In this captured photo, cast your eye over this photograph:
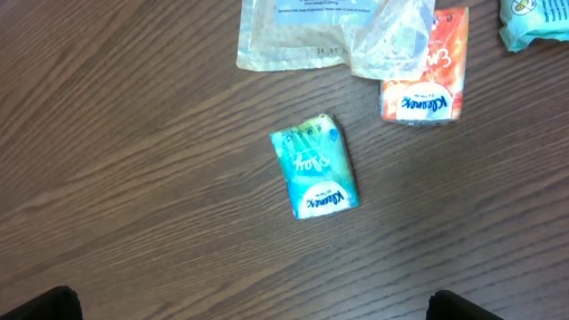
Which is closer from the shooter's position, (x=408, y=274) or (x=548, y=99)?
(x=548, y=99)

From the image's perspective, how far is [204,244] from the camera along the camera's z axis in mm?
342

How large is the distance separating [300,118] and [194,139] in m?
0.101

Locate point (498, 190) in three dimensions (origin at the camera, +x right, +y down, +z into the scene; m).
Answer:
(0.156, 0.022, 0.277)

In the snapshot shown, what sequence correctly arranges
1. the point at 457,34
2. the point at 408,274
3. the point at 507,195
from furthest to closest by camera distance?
the point at 408,274
the point at 507,195
the point at 457,34

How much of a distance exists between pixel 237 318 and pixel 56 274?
0.227 meters

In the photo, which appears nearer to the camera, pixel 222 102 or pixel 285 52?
pixel 285 52

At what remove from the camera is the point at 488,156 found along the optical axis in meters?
0.276

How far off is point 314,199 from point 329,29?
0.408 feet

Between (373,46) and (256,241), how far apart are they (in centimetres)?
18.9

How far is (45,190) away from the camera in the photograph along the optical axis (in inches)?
15.18

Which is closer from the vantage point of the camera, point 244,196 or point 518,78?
point 518,78

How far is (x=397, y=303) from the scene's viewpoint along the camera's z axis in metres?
0.303

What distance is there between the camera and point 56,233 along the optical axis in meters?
0.388

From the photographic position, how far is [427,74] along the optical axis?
0.258 m

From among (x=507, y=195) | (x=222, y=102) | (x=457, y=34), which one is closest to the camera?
(x=457, y=34)

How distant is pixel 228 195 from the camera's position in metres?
0.331

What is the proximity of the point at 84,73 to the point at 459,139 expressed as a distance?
1.149ft

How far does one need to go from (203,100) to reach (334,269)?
189mm

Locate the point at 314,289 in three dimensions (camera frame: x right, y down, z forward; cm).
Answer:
(2.6, 11.5, 31.9)

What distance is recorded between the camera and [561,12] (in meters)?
0.230

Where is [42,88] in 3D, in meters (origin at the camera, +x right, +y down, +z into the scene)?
(-0.261, -0.077, 0.372)

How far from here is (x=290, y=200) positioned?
288 mm
